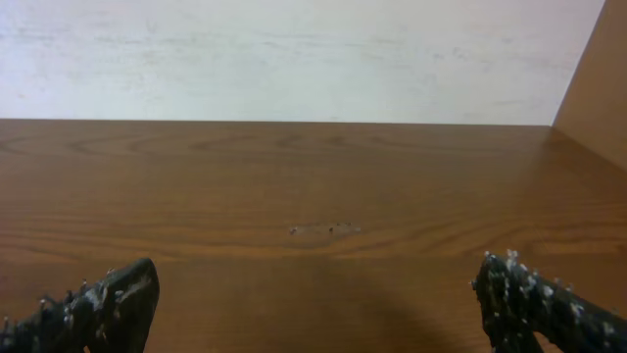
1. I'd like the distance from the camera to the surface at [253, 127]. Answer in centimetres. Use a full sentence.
Measured from the camera, the surface at [253, 127] is 57.7 cm away.
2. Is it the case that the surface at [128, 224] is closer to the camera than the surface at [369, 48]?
Yep
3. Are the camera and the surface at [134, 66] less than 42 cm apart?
Nope
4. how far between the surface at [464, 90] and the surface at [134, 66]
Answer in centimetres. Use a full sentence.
The surface at [134, 66] lies at a distance from the surface at [464, 90] of about 60.1 cm.
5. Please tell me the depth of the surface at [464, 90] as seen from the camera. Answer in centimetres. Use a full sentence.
From the look of it, the surface at [464, 90] is 60.5 cm from the camera.
